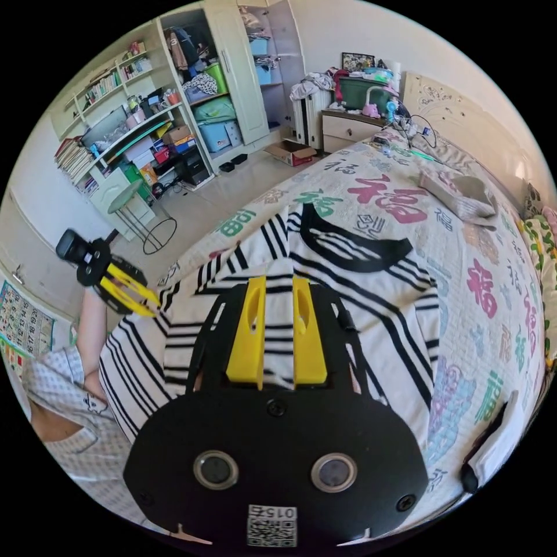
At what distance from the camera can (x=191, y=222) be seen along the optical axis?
1146 mm

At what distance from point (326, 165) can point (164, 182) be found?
201.3 centimetres

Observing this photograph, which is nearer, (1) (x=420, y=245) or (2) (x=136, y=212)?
(1) (x=420, y=245)

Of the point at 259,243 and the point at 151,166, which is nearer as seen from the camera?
the point at 259,243

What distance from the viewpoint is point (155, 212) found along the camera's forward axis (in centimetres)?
135.7

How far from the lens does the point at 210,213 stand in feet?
3.77

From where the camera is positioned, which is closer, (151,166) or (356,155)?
(356,155)

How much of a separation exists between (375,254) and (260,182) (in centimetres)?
133.0

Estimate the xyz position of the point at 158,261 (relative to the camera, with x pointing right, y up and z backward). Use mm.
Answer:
(-868, 145, -1015)

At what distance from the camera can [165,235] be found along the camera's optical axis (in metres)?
1.14

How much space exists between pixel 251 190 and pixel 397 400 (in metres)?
1.45

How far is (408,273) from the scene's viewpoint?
0.21 metres

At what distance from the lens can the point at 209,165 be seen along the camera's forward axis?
4.357 ft

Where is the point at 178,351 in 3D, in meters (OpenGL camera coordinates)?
(-0.159, -0.113, -0.223)

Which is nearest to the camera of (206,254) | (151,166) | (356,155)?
(206,254)

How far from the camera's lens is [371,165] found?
0.41 meters

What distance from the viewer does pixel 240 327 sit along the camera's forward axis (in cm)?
7.8

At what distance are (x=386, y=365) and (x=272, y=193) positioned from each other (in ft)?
1.45

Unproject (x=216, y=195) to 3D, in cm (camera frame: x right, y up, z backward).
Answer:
(-52.5, 75.0, -126.1)

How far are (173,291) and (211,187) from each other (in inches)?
58.42

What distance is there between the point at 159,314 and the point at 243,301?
26.1 centimetres

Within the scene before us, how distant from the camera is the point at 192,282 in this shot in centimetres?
27.6

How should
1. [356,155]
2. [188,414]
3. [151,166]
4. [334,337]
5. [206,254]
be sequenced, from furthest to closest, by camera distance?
[151,166] → [356,155] → [206,254] → [334,337] → [188,414]
